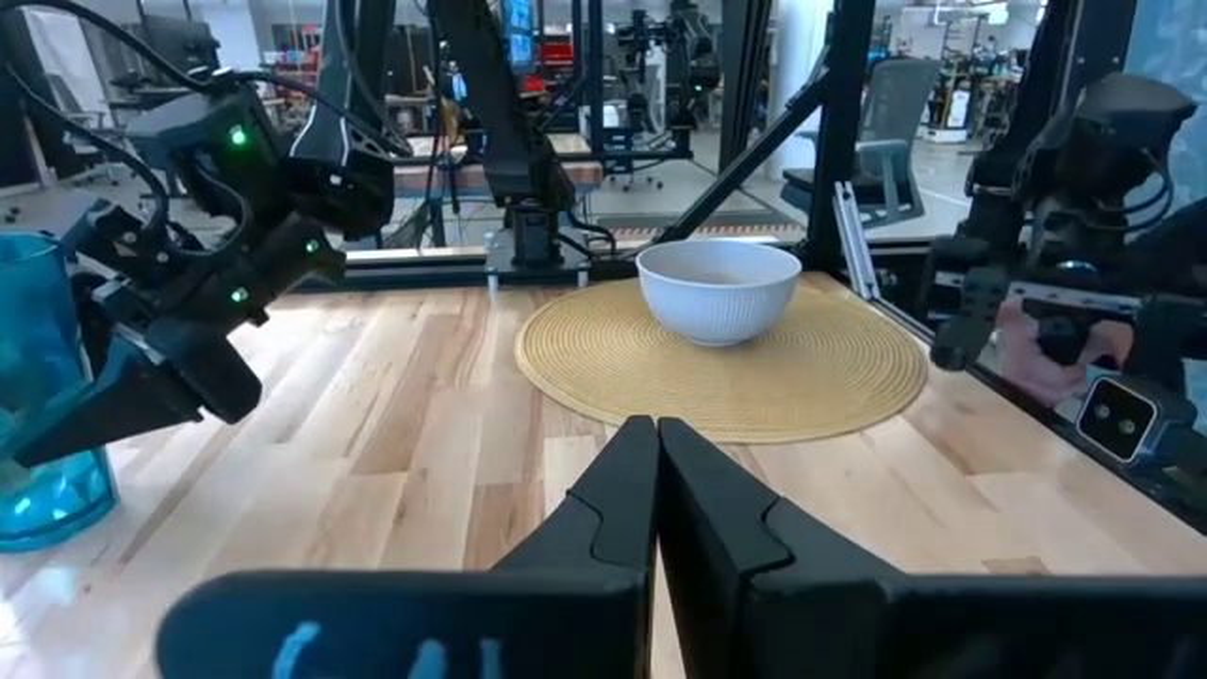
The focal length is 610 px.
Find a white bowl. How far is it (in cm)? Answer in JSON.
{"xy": [736, 310], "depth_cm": 52.6}
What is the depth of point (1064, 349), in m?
0.437
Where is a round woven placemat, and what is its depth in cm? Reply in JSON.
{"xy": [826, 376], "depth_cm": 52.1}
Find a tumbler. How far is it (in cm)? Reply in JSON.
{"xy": [61, 493], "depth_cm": 34.9}
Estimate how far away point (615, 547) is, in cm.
6.1
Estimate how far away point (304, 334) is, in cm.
62.6
